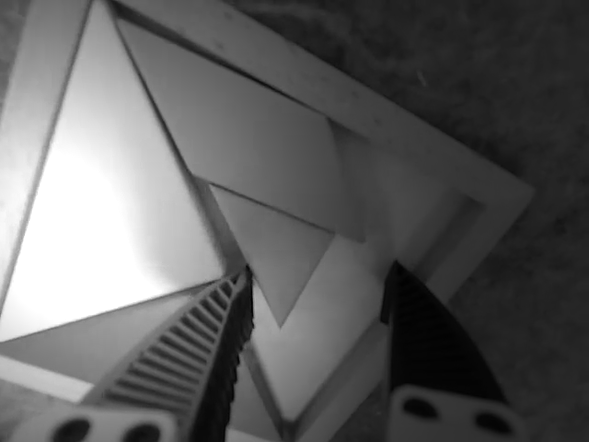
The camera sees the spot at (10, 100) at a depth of 91 millimetres.
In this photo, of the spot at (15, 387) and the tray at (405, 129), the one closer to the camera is the tray at (405, 129).
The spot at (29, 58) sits 88 millimetres from the camera.
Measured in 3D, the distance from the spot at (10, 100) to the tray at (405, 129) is 90 millimetres.
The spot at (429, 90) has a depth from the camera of 102 millimetres.
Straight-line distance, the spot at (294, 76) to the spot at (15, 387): 134 millimetres.
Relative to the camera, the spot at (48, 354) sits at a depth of 120 millimetres.
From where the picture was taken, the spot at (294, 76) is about 93 millimetres away.
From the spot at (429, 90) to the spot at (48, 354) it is 127 millimetres.
